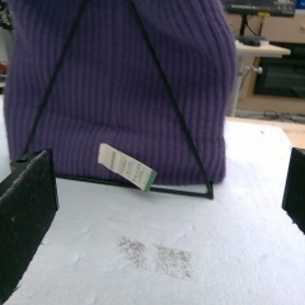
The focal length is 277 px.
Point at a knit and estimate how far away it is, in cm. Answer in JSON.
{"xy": [119, 77], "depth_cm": 22.9}
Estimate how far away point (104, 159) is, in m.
0.250
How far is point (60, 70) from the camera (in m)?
0.233
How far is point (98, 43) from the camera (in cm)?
21.9
